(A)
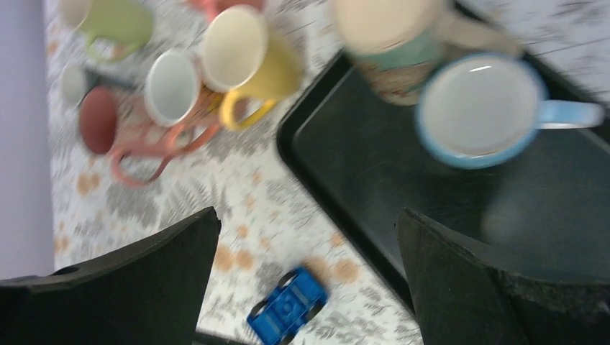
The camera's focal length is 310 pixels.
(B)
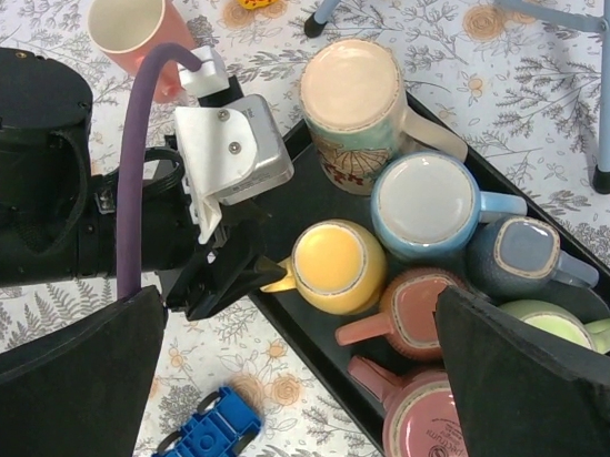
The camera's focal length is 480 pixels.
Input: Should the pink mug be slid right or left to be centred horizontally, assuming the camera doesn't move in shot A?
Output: Right
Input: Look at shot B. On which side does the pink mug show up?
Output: Left
